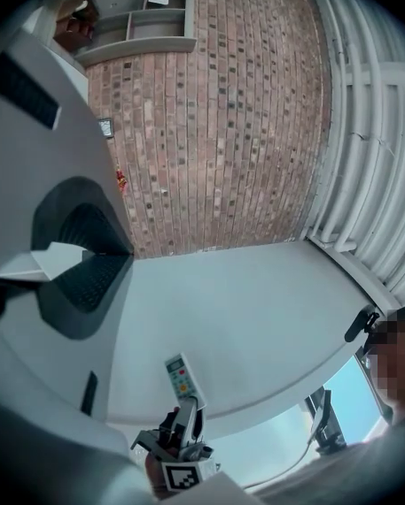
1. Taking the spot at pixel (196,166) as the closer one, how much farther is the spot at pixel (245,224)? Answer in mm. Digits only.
347
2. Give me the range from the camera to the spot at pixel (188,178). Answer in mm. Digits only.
781
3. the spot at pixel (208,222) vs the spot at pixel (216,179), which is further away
spot at pixel (208,222)
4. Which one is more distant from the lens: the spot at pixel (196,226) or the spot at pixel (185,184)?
spot at pixel (196,226)
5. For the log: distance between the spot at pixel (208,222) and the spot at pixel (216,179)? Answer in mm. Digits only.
322
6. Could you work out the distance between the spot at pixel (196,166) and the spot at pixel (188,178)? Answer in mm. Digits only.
88
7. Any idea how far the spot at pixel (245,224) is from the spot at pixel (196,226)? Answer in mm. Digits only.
428
